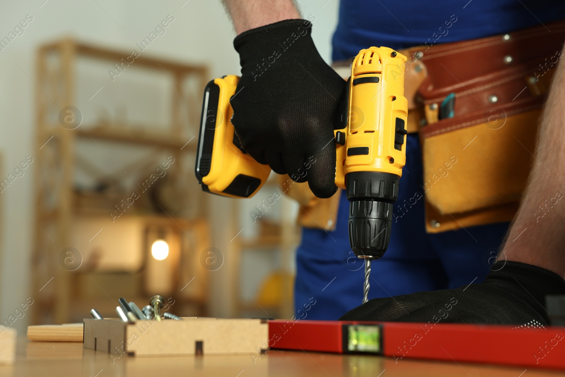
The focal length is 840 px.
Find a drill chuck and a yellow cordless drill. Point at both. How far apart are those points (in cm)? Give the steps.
Drill chuck: pixel (371, 211), depth ≈ 73.0 cm
Yellow cordless drill: pixel (353, 148), depth ≈ 75.0 cm
Difference in the image plane ≈ 5.7 cm
Depth difference = 75.0 - 73.0 = 2.0 cm
Straight-line distance = √(difference in the image plane² + depth difference²) = √(5.7² + 2.0²) = 6.0 cm
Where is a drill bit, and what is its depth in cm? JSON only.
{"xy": [367, 281], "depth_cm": 75.2}
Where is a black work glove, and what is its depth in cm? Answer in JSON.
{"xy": [287, 102], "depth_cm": 76.1}
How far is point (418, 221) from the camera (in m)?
0.95
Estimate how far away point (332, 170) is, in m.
0.77
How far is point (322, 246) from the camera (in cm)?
99.4
